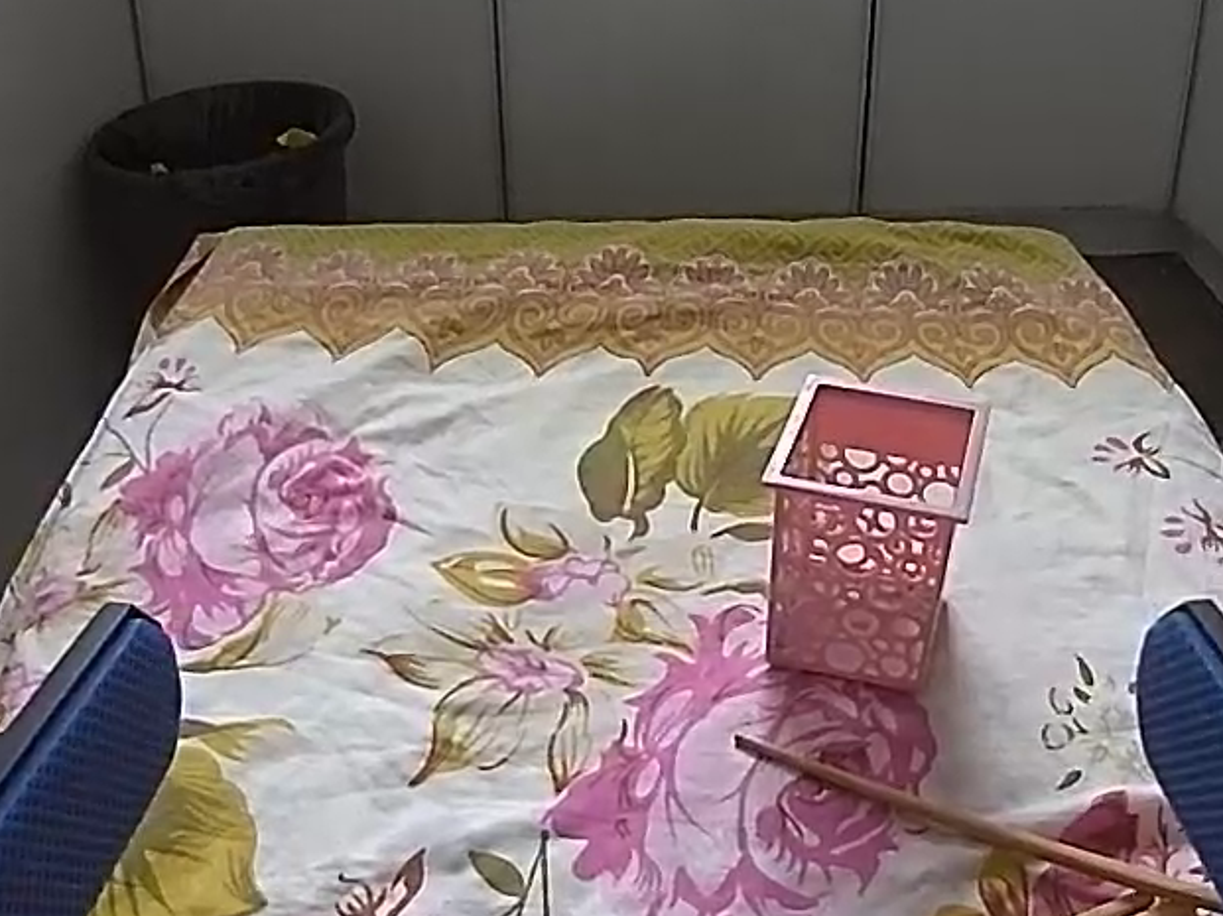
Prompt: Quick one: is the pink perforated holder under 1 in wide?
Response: nope

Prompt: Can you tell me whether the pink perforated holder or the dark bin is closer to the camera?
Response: pink perforated holder

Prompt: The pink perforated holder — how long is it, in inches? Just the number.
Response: 4.7

